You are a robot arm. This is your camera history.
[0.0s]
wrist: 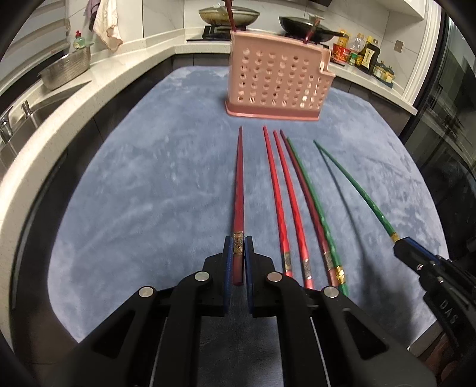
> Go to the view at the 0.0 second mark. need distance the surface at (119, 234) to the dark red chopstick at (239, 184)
14.6 cm
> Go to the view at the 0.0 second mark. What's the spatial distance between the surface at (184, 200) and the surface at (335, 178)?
20.6 cm
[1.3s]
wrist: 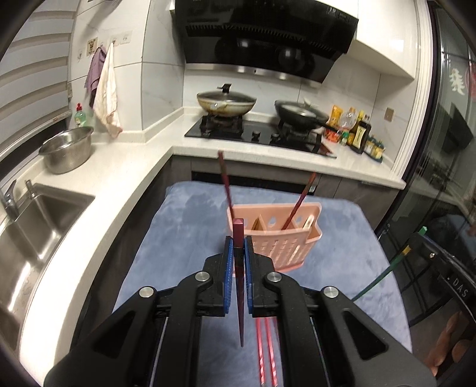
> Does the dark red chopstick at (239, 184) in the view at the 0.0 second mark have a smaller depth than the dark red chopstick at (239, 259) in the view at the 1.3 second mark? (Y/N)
N
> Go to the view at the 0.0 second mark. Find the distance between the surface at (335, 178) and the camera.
23.8 cm
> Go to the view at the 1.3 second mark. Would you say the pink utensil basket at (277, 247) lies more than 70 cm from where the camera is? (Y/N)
N
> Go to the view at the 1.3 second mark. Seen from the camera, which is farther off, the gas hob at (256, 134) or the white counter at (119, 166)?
the gas hob
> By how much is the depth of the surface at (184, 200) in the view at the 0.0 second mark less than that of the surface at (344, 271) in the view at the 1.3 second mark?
18.2 cm
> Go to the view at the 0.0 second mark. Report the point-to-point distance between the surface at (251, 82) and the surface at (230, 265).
26.4 cm
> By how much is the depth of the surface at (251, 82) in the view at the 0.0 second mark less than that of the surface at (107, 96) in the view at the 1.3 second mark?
26.7 cm
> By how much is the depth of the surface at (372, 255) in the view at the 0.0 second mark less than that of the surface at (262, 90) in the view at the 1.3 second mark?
91.4 cm
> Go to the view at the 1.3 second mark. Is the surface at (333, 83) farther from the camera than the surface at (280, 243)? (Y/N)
Y
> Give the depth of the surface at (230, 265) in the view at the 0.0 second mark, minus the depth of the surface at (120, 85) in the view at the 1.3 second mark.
-45.4 cm
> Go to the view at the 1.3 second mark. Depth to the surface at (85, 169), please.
49.9 cm
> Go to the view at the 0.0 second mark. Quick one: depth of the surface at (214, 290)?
7.3 cm
